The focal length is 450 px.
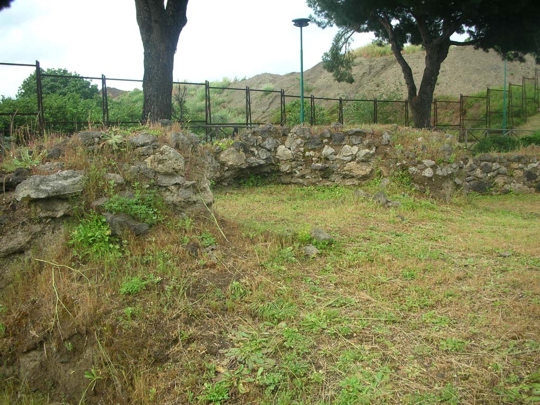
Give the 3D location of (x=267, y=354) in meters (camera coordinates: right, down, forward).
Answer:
(-0.02, 1.18, 3.52)

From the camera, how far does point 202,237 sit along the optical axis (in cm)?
517

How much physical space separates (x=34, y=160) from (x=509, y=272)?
5.38m

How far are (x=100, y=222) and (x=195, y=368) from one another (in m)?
2.13

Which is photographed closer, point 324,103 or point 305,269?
point 305,269

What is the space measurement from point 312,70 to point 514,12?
23.7 m

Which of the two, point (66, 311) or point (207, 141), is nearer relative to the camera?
point (66, 311)

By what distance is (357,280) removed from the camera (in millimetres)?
4641

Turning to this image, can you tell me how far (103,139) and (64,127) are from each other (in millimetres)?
7555

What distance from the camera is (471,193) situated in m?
11.7

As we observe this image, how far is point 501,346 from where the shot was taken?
11.3 ft

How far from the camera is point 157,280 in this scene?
4254mm

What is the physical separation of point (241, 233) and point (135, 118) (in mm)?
11983

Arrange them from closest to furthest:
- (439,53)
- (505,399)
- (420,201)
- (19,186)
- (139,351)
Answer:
(505,399) < (139,351) < (19,186) < (420,201) < (439,53)

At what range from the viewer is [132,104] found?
21469 millimetres

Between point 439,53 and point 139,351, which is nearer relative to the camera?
point 139,351

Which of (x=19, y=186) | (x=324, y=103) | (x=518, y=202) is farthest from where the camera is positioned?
(x=324, y=103)

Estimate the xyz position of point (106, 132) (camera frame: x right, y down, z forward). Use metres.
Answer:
(-2.11, -0.91, 5.82)

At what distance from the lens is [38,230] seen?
183 inches

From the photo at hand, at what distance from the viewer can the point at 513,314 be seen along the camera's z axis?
3875mm

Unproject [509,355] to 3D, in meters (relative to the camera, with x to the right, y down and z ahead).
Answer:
(1.78, 1.13, 3.34)

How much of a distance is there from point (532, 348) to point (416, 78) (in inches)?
1155

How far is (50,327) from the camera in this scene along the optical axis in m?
3.75
